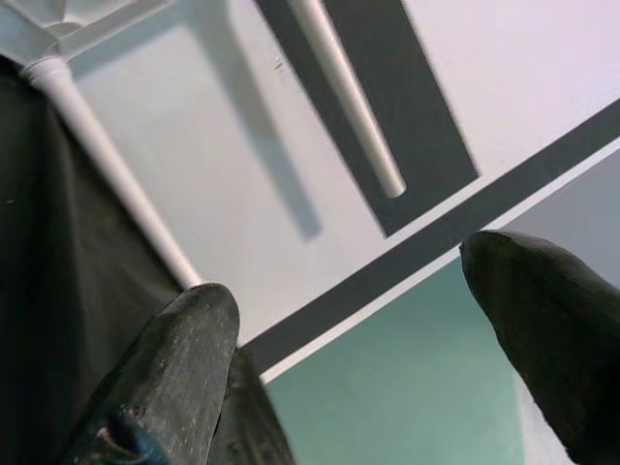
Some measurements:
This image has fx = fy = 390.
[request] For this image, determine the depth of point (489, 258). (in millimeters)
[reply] 87 mm.
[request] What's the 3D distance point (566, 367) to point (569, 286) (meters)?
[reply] 0.014 m.
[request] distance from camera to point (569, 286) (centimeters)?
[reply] 6.8 cm.
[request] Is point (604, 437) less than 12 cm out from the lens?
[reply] Yes.
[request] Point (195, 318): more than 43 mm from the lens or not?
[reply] Yes.
